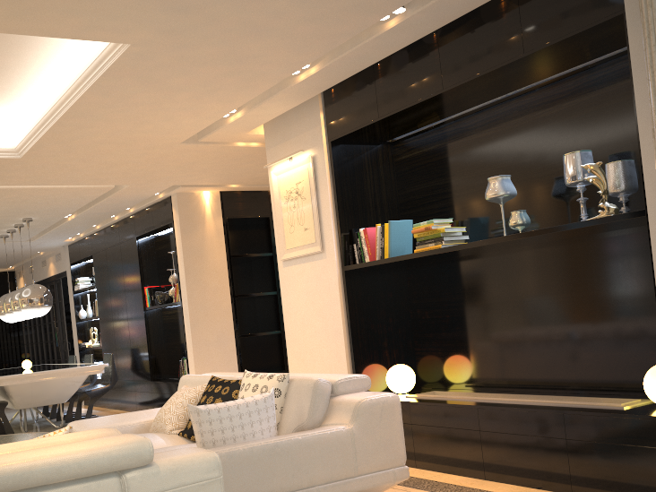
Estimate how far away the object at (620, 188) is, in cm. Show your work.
Edge pixels: (618, 159), (625, 212)
Real size ~ 28.0 cm
Apparent size = sqrt((625 - 618)**2 + (212 - 159)**2) = 53 px
Focal length ~ 790 px
Distance = focal length * real size / apparent size = 790 * 28.0 / 53 = 417.4 cm
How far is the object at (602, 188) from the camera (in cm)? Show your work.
Edge pixels: (592, 162), (608, 215)
Real size ~ 28.1 cm
Apparent size = sqrt((608 - 592)**2 + (215 - 162)**2) = 55 px
Distance = focal length * real size / apparent size = 790 * 28.1 / 55 = 403.6 cm
